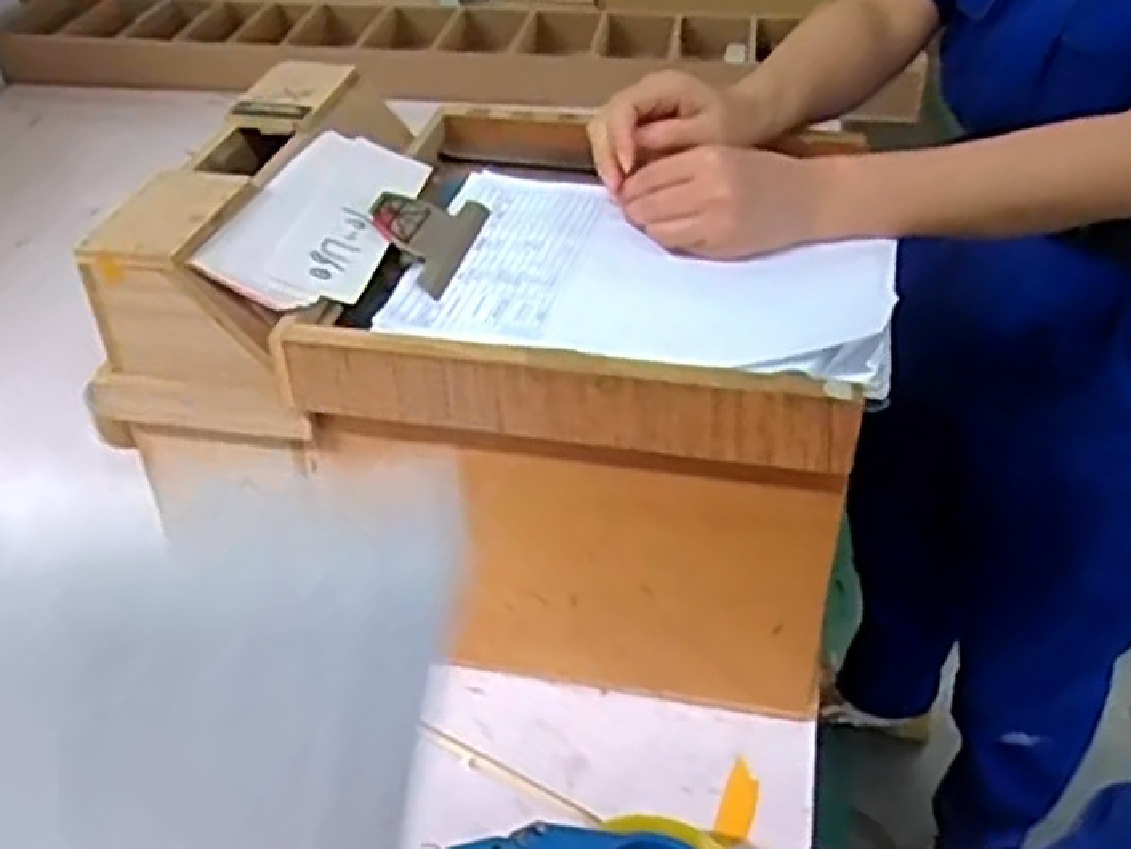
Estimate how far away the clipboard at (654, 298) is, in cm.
71.3
